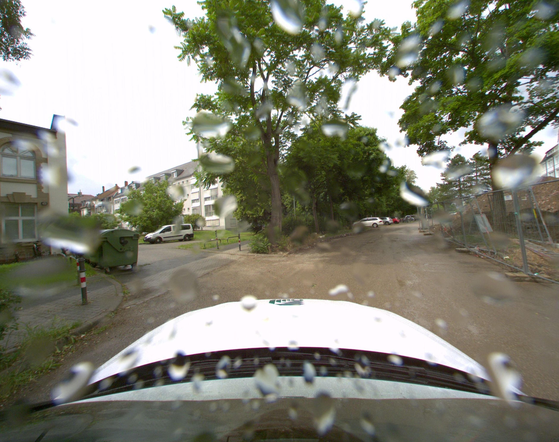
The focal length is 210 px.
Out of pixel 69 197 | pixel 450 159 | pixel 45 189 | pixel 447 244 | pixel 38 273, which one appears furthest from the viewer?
pixel 69 197

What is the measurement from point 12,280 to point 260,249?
293 inches

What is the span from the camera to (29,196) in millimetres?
12278

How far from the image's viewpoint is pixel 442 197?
61812 mm

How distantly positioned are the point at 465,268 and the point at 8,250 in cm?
2101

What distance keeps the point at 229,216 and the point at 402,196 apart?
137 ft

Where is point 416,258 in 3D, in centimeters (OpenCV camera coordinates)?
(459, 131, 721)

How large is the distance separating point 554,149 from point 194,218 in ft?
339

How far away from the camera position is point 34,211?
12.9 metres

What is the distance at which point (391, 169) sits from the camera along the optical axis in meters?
21.7

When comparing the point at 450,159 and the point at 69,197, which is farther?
the point at 69,197

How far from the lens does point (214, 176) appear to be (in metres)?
9.82

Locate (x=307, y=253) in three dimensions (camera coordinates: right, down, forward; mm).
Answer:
(1065, 1483, 9221)

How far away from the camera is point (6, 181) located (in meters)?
11.7

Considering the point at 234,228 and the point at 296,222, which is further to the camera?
the point at 234,228

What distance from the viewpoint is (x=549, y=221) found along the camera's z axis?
9.46 m

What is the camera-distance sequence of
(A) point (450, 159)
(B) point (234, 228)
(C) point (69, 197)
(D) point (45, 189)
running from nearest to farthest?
(A) point (450, 159) < (D) point (45, 189) < (C) point (69, 197) < (B) point (234, 228)

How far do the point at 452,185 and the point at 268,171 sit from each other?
65.8 m

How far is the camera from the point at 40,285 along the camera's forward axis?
17.8ft

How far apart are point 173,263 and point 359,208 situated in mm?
30474

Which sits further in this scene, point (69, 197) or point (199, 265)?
point (69, 197)

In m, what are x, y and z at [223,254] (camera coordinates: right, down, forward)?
(-3.00, 1.69, 10.42)

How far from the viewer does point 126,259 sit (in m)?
7.02
